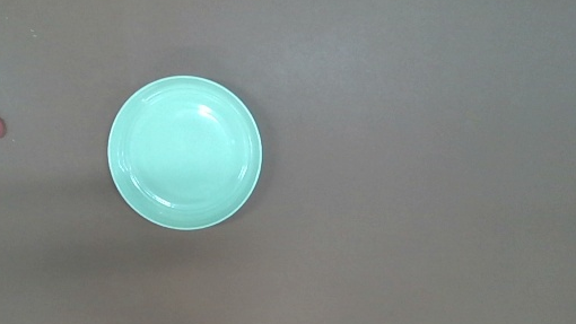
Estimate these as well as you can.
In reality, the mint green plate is 0.197 m wide.
